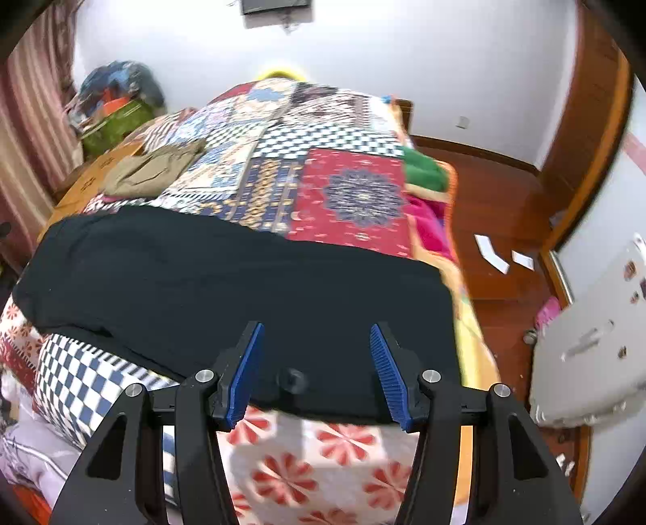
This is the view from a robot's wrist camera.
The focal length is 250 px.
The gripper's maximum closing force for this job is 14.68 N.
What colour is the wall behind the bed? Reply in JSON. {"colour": "white"}
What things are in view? In view are a bed with a patchwork cover, a large dark garment, an olive cloth, striped curtains, papers on the floor, a wooden door frame and two gripper fingers with blue pads.
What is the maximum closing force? The maximum closing force is 14.68 N.
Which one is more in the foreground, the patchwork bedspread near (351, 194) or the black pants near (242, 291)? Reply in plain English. The nearer to the camera, of the patchwork bedspread near (351, 194) and the black pants near (242, 291), is the black pants.
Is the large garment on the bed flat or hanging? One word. Flat
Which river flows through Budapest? The Danube flows through Budapest.
